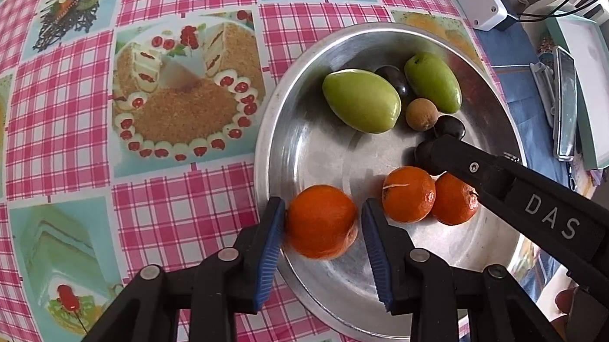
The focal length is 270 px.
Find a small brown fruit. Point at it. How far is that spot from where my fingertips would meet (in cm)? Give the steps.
Where the fingertips would meet: at (320, 203), depth ≈ 13.1 cm
Small brown fruit: at (420, 113), depth ≈ 18.4 cm
Forward = object depth - fingertip depth = 18.4 - 13.1 = 5.3 cm
Right of the fingertips ≈ 7.3 cm
Down from the fingertips ≈ -5.0 cm
Straight-line distance = √(forward² + right² + down²) = √(5.3² + 7.3² + (-5.0)²) = 10.3 cm
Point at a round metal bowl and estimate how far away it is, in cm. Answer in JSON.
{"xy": [305, 146], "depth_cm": 17.0}
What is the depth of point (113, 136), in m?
0.137
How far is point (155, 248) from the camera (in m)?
0.127
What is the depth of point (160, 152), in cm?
14.4
